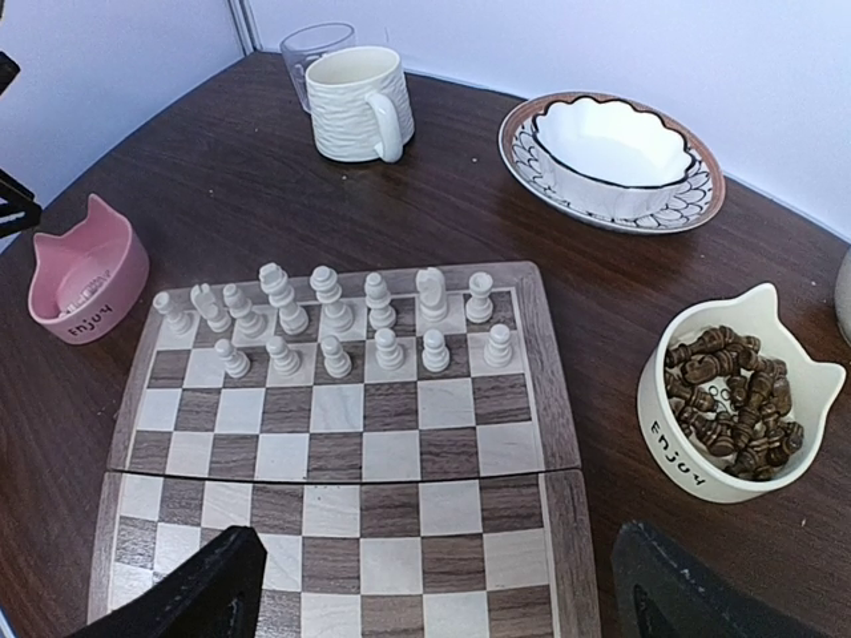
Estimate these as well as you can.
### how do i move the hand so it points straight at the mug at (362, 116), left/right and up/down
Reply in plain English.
About 6.5 cm left and 10.0 cm up.

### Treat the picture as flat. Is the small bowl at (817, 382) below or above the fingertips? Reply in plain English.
In the picture, the small bowl at (817, 382) is above the fingertips.

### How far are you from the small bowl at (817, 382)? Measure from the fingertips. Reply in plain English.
The fingertips are 27.2 cm from the small bowl at (817, 382).

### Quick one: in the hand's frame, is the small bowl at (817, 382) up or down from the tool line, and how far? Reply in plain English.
The up/down offset of the small bowl at (817, 382) from the tool axis, in the gripper's frame, is 3.7 cm down.

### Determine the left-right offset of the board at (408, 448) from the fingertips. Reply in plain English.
Probably 1.4 cm left.

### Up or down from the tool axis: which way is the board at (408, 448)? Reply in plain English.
For pointing at the board at (408, 448), the required vertical shift in the gripper frame is down.

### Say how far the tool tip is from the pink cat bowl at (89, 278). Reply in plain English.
42.5 cm away.

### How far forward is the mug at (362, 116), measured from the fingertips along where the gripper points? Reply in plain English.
The mug at (362, 116): 34.9 cm.

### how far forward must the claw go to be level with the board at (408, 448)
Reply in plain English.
It's 12.2 cm.

